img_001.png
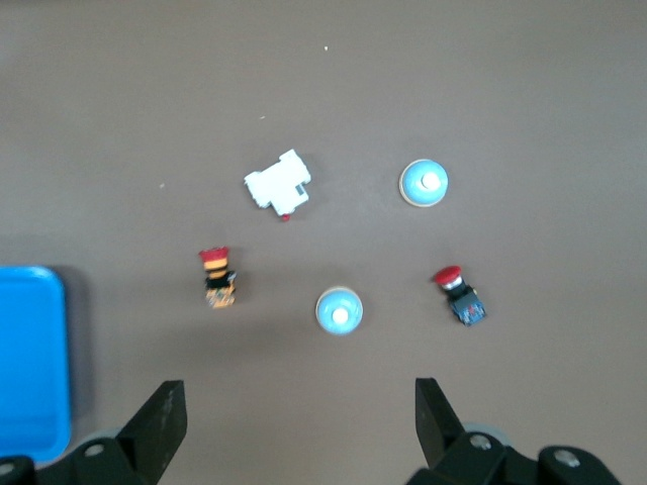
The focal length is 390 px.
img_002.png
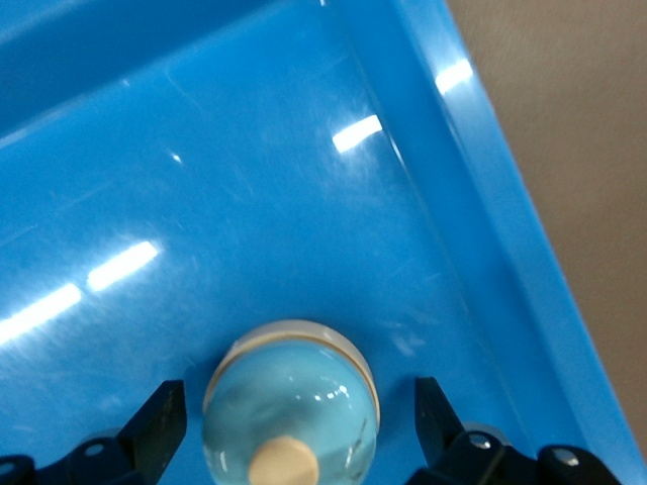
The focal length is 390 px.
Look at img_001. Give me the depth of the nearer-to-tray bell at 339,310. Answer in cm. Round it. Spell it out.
fifty-two centimetres

